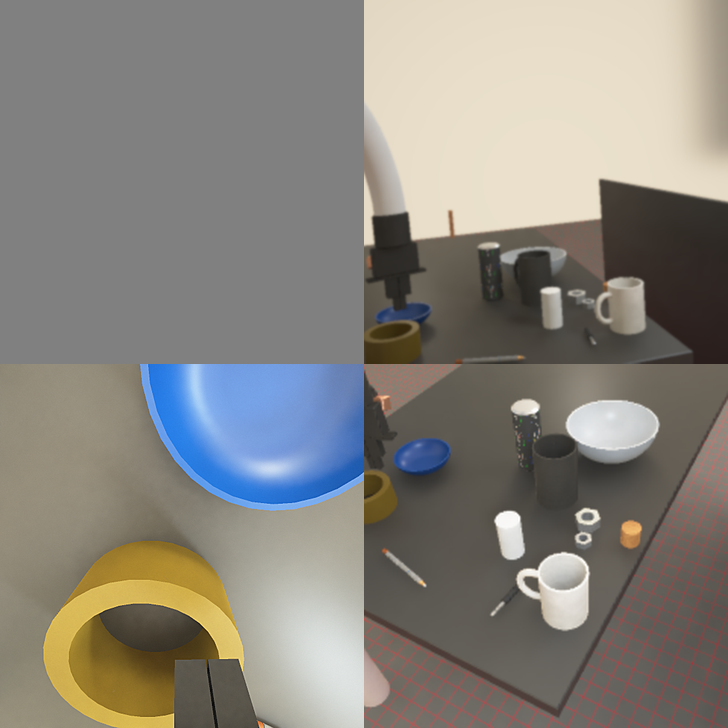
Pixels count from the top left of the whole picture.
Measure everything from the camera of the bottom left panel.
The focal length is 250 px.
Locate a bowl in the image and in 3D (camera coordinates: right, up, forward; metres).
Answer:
(262, 428), at (0.041, 0.059, 0.127)

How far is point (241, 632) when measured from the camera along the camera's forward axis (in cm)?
18.0

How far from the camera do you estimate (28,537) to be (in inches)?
5.97

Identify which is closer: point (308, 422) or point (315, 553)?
point (308, 422)

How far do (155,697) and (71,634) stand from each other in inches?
2.77

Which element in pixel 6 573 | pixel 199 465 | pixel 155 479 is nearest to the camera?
pixel 199 465

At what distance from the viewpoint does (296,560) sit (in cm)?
16.0

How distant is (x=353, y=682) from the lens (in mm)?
201

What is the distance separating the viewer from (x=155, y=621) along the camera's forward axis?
17.6cm

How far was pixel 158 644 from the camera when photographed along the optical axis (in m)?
0.183

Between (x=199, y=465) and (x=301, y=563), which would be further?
(x=301, y=563)

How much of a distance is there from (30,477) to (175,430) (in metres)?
0.086

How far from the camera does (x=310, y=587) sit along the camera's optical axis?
0.167 m

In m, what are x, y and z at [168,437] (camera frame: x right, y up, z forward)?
(-0.006, 0.045, 0.104)

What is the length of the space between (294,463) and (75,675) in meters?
0.158

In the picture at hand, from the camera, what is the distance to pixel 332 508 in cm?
14.7

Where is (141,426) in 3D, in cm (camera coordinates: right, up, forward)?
(-2.1, 6.2, 13.0)
